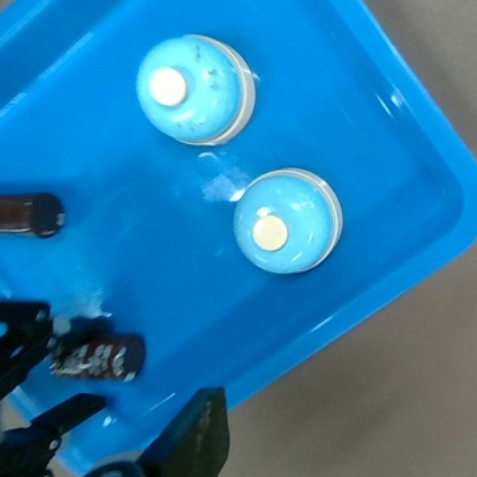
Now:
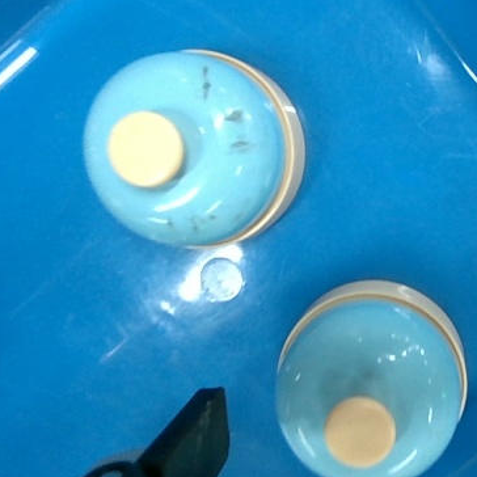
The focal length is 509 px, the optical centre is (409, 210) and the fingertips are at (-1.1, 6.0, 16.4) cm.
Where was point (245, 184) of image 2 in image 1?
[218, 107]
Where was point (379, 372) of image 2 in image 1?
[282, 206]
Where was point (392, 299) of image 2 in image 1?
[296, 175]
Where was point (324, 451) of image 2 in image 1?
[252, 241]
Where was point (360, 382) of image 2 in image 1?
[272, 209]
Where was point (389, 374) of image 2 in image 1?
[287, 207]
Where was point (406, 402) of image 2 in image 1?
[294, 220]
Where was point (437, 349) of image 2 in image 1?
[315, 198]
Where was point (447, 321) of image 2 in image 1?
[329, 191]
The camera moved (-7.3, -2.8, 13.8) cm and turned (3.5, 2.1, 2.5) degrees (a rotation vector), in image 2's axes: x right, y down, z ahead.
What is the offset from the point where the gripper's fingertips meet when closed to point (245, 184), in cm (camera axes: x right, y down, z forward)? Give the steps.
Same point in image 1: (218, 107)
Lens distortion: small
With the camera's turn undone = (218, 107) rotated by (-3.5, -2.1, -2.5) degrees = (195, 147)
Shift in x = 195 − 245 = -50 px
Pixels from centre = 195 − 409 = -214 px
Depth = (focal length × move right − pixels from centre × move ahead) / shift = (509 × (-7.3) − (-214) × 13.8) / (-50) = (-3715.7 − (-2953.2)) / (-50) = -762.5 / (-50) = 15.2 cm
Right of the camera = (x − centre x) × depth / focal length = (245 − 409) × 15.2 / 509 = -4.9 cm
Down from the camera = (y − centre y) × depth / focal length = (184 − 210) × 15.2 / 509 = -0.8 cm
Offset = (right, down, depth) − fingertips = (-4.9, -0.8, 15.2) − (-1.1, 6.0, 16.4) = (-3.8, -6.8, -1.2) cm
Between the fingers? no
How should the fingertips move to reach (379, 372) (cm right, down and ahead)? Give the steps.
Same point in image 1: (282, 206)
Lens distortion: small
With the camera's turn undone = (282, 206) rotated by (-3.5, -2.1, -2.5) degrees = (262, 243)
Shift in y = 243 − 372 = -129 px
Pixels from centre = 243 − 210 = 33 px
Depth = (focal length × move down − pixels from centre × move ahead) / shift = (509 × (-2.8) − 33 × 13.8) / (-129) = (-1425.2 − 455.4) / (-129) = -1880.6 / (-129) = 14.6 cm
Right of the camera = (x − centre x) × depth / focal length = (379 − 409) × 14.6 / 509 = -0.9 cm
Down from the camera = (y − centre y) × depth / focal length = (372 − 210) × 14.6 / 509 = 4.6 cm
Offset = (right, down, depth) − fingertips = (-0.9, 4.6, 14.6) − (-1.1, 6.0, 16.4) = (0.2, -1.4, -1.8) cm
Between the fingers? maybe
